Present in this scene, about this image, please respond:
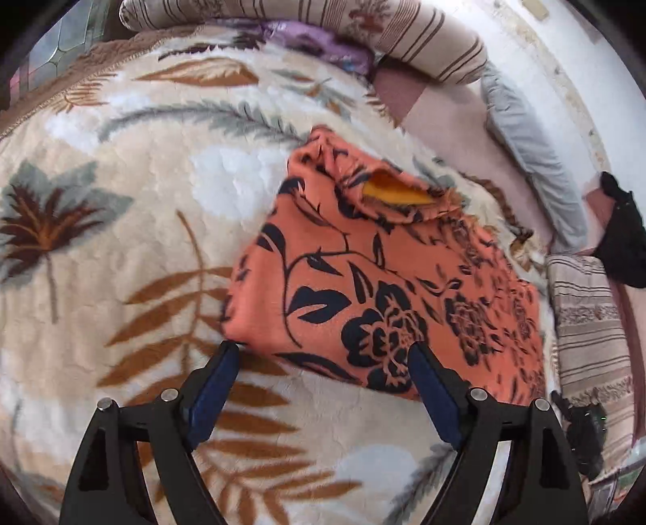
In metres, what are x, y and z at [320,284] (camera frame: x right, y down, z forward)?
(-0.001, 0.004, 0.139)

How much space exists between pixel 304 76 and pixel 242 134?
0.236m

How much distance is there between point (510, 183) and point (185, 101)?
69.3cm

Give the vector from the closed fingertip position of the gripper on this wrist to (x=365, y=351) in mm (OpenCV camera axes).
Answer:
(25, 7, 3)

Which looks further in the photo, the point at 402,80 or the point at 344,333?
the point at 402,80

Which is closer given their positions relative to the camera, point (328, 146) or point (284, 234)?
point (284, 234)

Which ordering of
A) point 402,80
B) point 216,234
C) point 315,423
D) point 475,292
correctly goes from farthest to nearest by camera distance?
1. point 402,80
2. point 475,292
3. point 216,234
4. point 315,423

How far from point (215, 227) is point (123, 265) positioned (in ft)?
0.211

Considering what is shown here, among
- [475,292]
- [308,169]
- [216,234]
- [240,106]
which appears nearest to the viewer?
[216,234]

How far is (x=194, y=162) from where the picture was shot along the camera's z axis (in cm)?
15.8

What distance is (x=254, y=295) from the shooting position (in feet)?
0.390

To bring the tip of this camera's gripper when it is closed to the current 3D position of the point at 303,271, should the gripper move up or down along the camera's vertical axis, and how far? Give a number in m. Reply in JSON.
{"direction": "up", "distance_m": 0.038}

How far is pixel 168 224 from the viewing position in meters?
0.129

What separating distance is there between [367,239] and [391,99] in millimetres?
436

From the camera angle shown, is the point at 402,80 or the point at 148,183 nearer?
the point at 148,183

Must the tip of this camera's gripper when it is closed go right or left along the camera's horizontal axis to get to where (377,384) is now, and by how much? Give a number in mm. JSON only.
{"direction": "right", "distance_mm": 32}

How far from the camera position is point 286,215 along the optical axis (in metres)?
0.154

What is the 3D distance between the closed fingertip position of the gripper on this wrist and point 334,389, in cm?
3.6

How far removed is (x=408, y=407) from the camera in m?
0.158

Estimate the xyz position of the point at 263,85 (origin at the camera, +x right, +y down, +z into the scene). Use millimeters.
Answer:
(-79, -256, 251)

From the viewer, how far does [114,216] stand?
4.35 inches

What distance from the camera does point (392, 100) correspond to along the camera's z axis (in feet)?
1.360

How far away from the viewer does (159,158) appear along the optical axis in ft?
0.469

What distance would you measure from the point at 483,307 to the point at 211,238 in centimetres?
27.4

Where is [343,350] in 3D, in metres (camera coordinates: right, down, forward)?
(0.011, 0.039, 0.127)

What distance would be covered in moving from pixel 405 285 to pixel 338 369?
8.9 centimetres

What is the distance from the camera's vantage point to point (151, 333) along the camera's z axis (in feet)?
0.331
